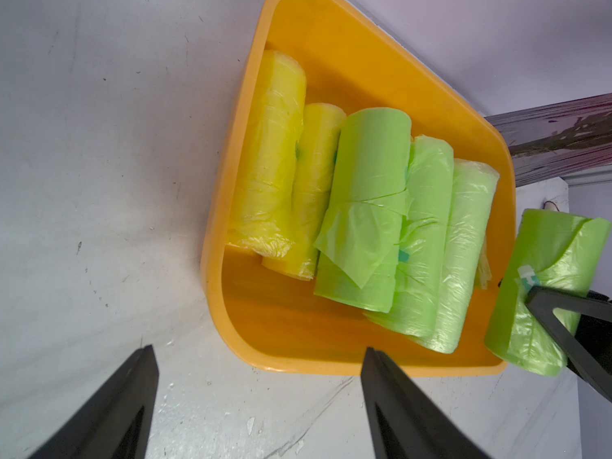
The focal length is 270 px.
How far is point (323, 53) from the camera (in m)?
0.244
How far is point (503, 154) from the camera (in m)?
0.322
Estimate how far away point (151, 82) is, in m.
0.201
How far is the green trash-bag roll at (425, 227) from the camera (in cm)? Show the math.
Actual span ≈ 13.7 cm
Edges: (397, 331), (448, 144)
Apparent span = √((448 - 397)² + (331 - 144)²) = 194 px
Distance = focal length · actual span / apparent span = 270 · 13.7 / 194 = 19.1 cm
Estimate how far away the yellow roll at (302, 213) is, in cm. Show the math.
Actual span ≈ 13.0 cm
Edges: (286, 274), (333, 105)
Apparent span = √((333 - 286)² + (274 - 105)²) = 175 px
Distance = focal length · actual span / apparent span = 270 · 13.0 / 175 = 20.1 cm
